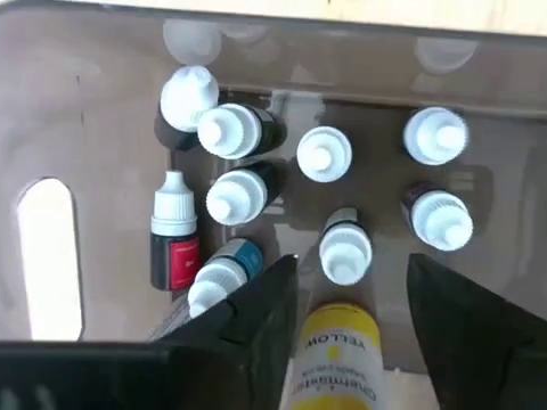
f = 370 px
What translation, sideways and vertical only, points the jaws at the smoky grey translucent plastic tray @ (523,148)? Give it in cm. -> For a straight-on approach to the smoky grey translucent plastic tray @ (523,148), shift the end effector 7.2 centimetres to the right and 2.7 centimetres up.
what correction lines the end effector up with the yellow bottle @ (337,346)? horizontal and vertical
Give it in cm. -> Aligning the claw with the yellow bottle @ (337,346) in the gripper frame takes 0.4 centimetres to the left and 3.6 centimetres down.
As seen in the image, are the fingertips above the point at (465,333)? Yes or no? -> Yes.
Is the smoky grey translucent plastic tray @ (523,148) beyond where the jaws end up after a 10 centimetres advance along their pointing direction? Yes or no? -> No.
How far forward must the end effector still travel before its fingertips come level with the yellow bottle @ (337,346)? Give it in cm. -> The forward distance from the fingertips along the gripper's pointing direction to the yellow bottle @ (337,346) is 1.1 centimetres.
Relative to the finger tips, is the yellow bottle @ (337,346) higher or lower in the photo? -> In the photo, the yellow bottle @ (337,346) appears lower than the finger tips.
